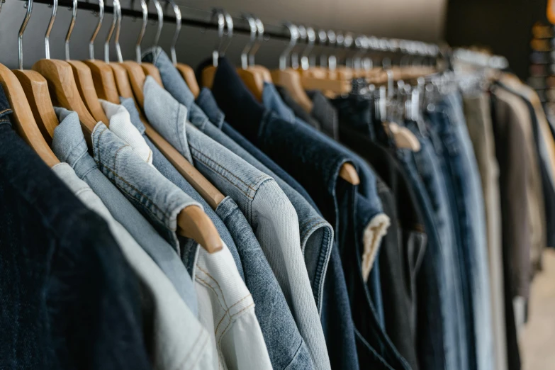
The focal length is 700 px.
- What's the distance from my viewpoint to the denim jacket seen at 209,268? A rough figure will do.
- 804mm.
